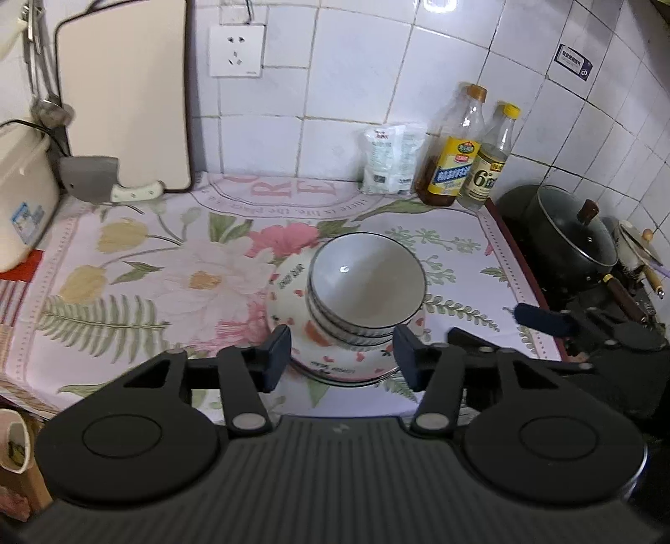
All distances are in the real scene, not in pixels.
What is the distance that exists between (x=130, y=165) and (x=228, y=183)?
0.204 m

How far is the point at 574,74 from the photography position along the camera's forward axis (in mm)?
439

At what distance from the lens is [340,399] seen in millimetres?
351

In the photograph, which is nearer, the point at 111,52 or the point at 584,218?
the point at 111,52

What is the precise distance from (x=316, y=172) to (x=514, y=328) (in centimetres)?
47.8

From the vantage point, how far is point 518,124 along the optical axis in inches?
21.78

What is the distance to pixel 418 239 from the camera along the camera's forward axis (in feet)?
1.833

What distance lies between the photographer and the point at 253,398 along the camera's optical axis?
69mm

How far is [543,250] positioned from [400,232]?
1.028 feet

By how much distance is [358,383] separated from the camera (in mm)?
328

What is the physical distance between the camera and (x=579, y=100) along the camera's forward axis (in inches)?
19.20

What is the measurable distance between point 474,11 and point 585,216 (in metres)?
0.477

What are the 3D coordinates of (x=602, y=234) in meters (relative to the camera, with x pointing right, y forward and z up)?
(0.598, 0.516, 0.052)

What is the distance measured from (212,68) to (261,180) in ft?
0.797

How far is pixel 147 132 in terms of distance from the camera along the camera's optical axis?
0.442 metres

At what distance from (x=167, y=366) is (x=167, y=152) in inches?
20.22

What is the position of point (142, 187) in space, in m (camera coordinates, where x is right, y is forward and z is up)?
(-0.367, 0.494, 0.132)

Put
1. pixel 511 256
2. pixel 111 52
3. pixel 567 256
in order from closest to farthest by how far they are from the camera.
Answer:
pixel 111 52 < pixel 567 256 < pixel 511 256

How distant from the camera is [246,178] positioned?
586mm

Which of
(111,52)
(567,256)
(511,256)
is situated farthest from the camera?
(511,256)

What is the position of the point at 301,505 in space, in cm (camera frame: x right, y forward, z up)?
(-0.6, 3.9, -4.0)

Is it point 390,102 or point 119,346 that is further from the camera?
point 390,102

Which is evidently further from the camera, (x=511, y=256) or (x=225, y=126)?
(x=511, y=256)
